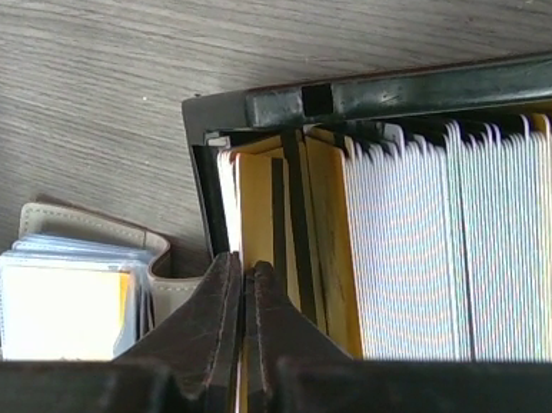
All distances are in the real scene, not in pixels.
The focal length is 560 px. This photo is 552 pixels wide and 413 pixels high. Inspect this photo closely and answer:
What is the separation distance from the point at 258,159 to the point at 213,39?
0.07m

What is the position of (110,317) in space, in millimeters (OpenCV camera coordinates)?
(-67, 45, 224)

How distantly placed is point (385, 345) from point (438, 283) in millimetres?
25

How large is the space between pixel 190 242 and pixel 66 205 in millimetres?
61

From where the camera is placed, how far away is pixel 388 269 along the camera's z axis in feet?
0.53

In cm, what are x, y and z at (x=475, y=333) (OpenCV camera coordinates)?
(5.6, 3.6, 16.0)

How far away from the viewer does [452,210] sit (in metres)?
0.15

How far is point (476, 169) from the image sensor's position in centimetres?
14.9

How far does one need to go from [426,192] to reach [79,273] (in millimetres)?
142

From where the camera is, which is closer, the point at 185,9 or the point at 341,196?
the point at 341,196

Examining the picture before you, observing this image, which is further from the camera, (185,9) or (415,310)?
(185,9)

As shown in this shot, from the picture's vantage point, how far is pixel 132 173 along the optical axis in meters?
0.23

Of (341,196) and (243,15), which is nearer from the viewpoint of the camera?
(341,196)

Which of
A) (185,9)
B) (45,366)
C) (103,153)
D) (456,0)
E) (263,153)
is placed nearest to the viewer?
(45,366)

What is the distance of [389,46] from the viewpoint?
19.2 centimetres

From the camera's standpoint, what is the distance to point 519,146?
14.5 cm

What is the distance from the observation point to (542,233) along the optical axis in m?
0.15

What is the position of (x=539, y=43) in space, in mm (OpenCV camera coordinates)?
(83, -52, 180)

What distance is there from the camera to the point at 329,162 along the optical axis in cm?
16.0

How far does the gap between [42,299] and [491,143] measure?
7.08 inches

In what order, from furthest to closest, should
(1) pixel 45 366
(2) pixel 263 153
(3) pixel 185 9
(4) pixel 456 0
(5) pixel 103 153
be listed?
(5) pixel 103 153
(3) pixel 185 9
(4) pixel 456 0
(2) pixel 263 153
(1) pixel 45 366

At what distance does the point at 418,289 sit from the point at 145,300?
113mm

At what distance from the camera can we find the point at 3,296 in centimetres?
22.7
